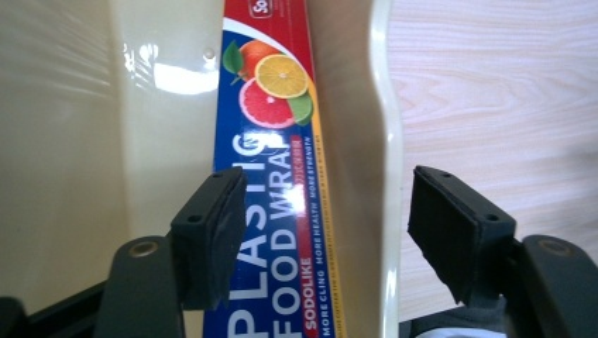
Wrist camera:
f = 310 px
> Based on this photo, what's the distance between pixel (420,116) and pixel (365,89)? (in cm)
19.1
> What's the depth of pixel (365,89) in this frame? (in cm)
14.2
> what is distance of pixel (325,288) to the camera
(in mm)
127
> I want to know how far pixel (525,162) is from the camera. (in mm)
354
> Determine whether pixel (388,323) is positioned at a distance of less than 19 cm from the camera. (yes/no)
yes
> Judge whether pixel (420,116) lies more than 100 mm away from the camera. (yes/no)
yes
